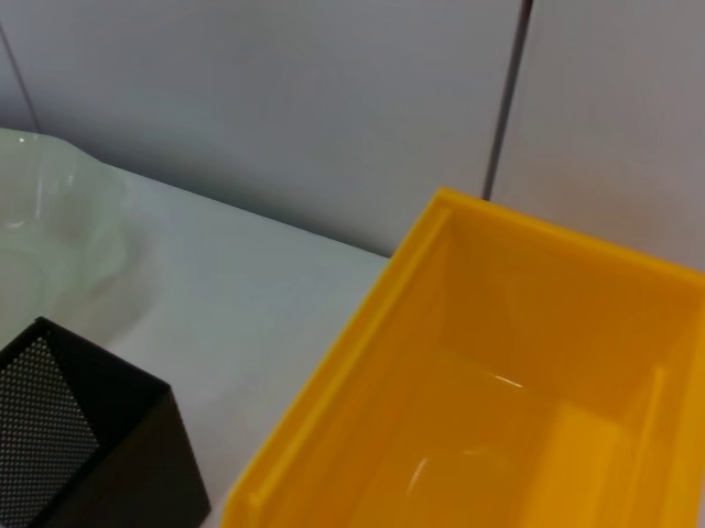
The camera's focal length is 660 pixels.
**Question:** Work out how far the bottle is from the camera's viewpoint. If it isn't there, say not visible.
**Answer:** not visible

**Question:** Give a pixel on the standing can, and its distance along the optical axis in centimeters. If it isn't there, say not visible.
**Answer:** not visible

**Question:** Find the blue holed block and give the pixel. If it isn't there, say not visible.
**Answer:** not visible

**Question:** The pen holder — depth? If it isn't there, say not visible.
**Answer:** 31.8 centimeters

